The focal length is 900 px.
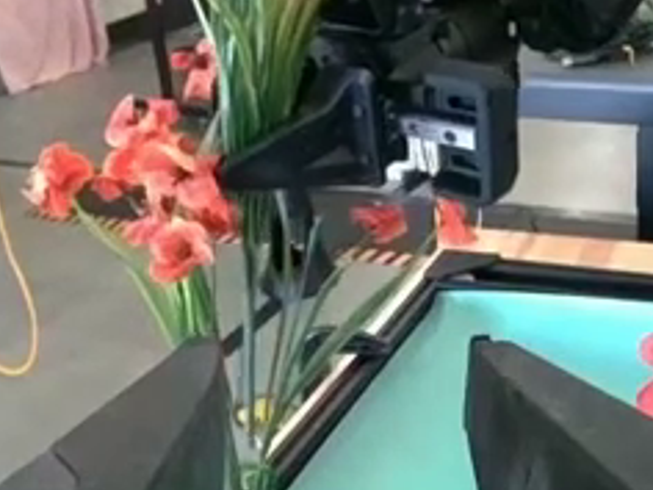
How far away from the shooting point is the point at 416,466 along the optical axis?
2.170 ft

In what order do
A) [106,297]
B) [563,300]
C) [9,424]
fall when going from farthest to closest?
[106,297]
[9,424]
[563,300]

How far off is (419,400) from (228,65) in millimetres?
415

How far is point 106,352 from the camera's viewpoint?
2.57 metres

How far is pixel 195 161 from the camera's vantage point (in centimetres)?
39.3

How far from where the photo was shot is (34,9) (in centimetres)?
540.2

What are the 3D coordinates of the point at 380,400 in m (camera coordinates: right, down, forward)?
(0.042, 0.126, 0.740)

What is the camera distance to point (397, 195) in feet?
1.39

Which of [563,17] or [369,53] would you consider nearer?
[369,53]

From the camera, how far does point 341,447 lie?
2.272ft

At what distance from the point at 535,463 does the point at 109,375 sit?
8.121 feet

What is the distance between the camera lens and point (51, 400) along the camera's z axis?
2.37 meters

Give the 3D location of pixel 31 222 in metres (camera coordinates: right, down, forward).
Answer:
(-1.189, -0.089, 3.532)

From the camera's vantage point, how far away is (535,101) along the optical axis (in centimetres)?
108.9

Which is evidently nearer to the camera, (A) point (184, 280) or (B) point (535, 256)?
(A) point (184, 280)

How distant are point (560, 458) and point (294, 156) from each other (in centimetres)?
33.1

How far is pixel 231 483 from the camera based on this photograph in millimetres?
468

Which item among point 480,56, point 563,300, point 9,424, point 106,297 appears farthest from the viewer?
point 106,297

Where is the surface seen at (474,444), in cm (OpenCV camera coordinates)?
(1.6, 2.2, 10.3)

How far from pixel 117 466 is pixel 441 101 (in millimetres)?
346

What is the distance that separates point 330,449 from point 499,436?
61.0cm

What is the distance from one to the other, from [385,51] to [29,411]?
215.2 centimetres
